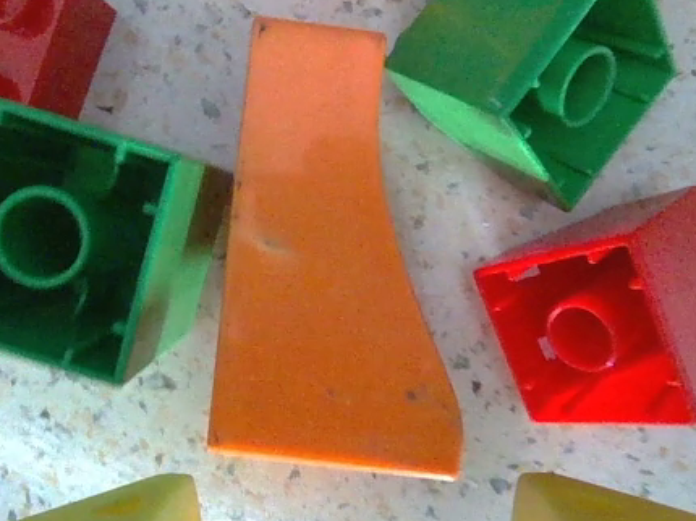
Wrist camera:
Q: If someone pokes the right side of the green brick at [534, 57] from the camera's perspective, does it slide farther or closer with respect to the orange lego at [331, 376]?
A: closer
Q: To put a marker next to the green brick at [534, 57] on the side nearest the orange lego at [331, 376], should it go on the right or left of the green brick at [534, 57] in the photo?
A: left
